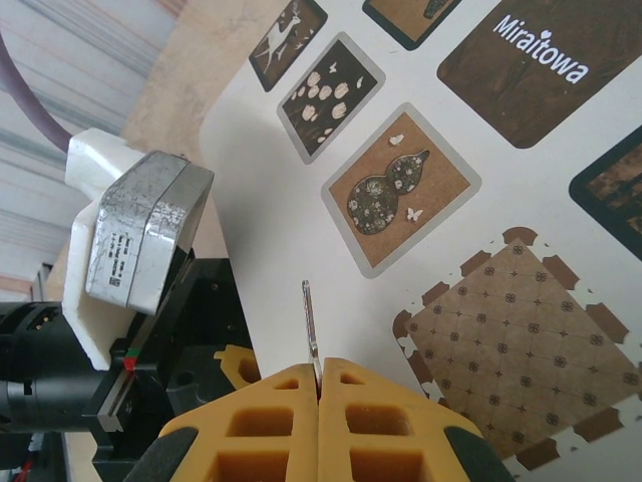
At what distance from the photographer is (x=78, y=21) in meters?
0.55

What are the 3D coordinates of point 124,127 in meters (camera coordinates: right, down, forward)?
(-0.285, -0.164, 0.578)

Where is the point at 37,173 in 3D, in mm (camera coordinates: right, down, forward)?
(-430, -100, 599)

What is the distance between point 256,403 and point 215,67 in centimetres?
42.3

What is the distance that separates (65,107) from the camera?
584 millimetres

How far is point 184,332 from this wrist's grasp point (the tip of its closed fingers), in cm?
8.4

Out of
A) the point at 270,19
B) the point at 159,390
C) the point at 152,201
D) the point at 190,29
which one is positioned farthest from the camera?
the point at 190,29

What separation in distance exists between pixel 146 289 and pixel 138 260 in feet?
0.03

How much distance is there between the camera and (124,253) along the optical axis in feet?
0.37

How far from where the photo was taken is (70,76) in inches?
22.50

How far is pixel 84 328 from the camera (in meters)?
0.13

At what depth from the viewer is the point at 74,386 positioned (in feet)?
0.50

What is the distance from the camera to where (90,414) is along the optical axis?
127mm

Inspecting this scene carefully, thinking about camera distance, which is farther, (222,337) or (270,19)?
(270,19)

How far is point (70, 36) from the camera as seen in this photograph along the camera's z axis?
553 mm

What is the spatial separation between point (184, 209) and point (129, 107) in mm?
615

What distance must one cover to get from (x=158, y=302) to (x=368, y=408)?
79 mm

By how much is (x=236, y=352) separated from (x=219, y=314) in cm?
4.1

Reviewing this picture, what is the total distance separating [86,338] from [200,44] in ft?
1.44

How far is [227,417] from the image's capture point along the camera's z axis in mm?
67

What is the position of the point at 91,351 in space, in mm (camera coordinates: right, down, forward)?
(-79, 39, 137)

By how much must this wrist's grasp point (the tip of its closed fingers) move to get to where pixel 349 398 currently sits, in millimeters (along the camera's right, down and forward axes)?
(5, -4, -20)

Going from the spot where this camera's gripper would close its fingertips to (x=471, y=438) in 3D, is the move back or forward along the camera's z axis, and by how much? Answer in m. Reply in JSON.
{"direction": "back", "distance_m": 0.033}

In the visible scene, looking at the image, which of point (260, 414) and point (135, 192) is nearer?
point (260, 414)

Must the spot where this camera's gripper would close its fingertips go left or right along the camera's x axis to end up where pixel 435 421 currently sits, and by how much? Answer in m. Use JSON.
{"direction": "right", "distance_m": 0.019}

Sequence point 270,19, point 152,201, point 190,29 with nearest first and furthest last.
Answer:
point 152,201, point 270,19, point 190,29

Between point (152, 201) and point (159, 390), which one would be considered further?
point (159, 390)
